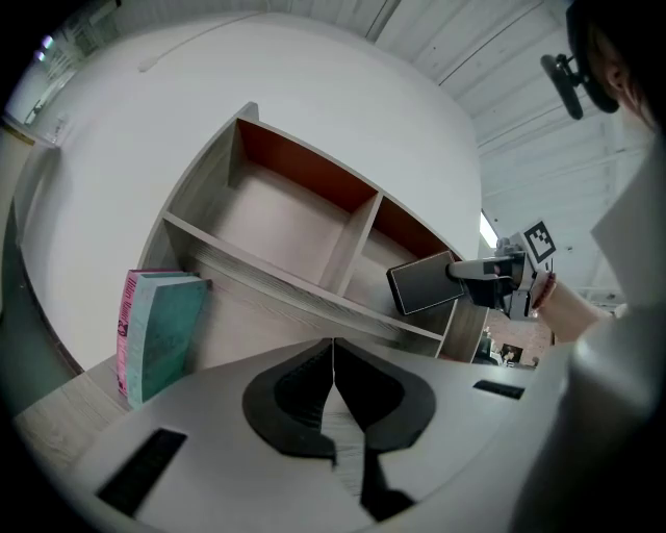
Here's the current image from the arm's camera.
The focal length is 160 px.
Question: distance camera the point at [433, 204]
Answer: Approximately 49.8 cm.

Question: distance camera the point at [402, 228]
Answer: Approximately 35.6 cm.

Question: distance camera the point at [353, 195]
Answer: Approximately 31.4 cm.

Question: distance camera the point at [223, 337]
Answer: Approximately 29.4 cm.

